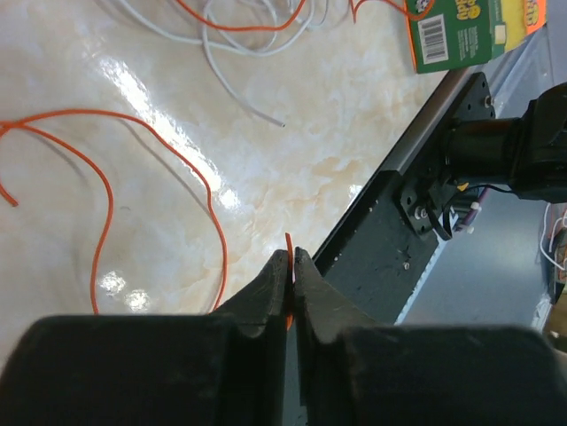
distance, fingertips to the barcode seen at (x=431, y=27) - 0.253 m
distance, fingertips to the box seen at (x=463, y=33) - 0.246 m
